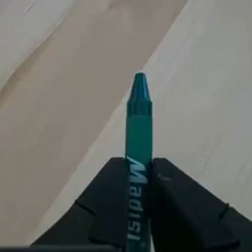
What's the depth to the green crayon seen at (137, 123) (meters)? 0.106 meters
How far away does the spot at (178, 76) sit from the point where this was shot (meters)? 0.174 meters
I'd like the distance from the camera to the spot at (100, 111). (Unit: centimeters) 16.9 centimeters
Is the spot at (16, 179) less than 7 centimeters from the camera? nope
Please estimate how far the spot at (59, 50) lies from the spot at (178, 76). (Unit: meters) 0.058 meters
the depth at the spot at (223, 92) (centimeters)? 17.2 centimeters
